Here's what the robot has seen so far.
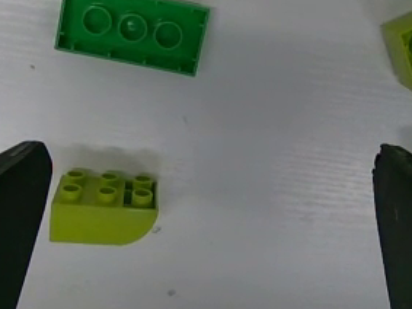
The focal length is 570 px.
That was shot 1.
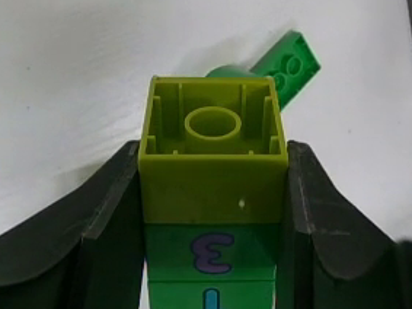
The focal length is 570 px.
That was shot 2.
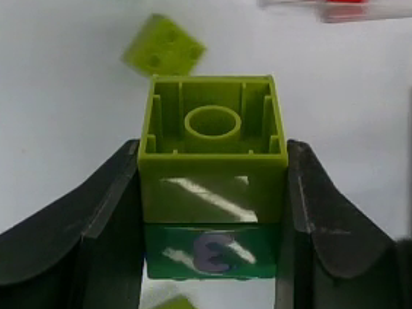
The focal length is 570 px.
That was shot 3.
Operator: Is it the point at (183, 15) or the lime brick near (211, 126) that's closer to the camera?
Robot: Looks like the lime brick near (211, 126).
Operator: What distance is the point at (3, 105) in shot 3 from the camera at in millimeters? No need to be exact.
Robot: I'd say 288 mm.
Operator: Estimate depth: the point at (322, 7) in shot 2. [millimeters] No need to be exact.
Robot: 378 mm.
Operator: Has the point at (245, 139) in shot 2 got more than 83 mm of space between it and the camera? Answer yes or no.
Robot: yes
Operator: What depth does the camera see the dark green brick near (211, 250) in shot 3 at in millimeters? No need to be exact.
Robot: It's 138 mm away.
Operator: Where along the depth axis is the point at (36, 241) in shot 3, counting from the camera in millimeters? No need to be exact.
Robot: Depth: 86 mm.
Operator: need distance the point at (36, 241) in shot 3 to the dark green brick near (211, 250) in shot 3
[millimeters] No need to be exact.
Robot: That's roughly 59 mm.
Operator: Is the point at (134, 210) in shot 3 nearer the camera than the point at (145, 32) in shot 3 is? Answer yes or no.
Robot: yes
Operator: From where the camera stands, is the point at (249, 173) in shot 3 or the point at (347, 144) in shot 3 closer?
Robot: The point at (249, 173) in shot 3, it seems.
